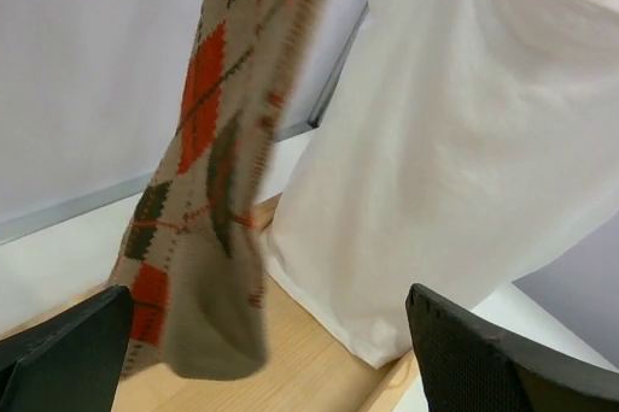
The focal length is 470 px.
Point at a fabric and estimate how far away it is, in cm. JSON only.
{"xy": [476, 145], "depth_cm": 36.7}
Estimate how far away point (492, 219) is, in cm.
38.2
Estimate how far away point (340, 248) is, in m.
0.476
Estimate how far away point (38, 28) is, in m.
0.356
